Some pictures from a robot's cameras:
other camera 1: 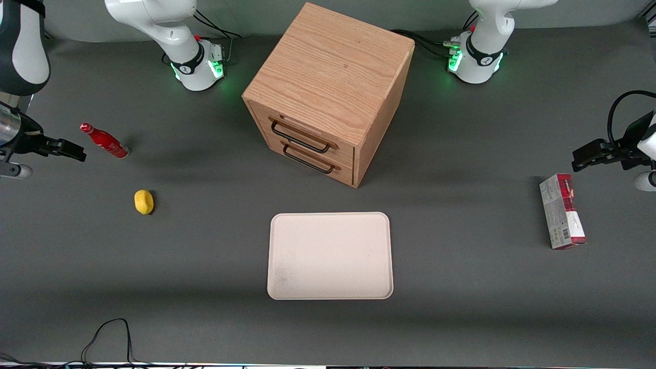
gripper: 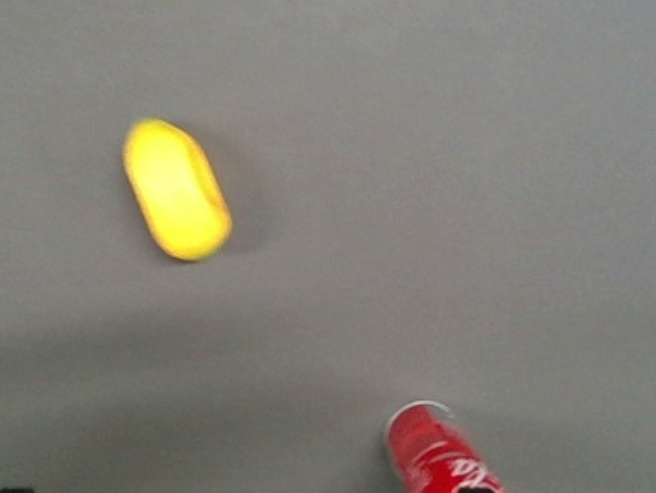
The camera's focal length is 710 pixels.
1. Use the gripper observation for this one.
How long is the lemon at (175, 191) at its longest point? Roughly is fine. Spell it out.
Eight centimetres
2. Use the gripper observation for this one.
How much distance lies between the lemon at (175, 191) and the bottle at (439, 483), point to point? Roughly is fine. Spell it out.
Twenty-two centimetres
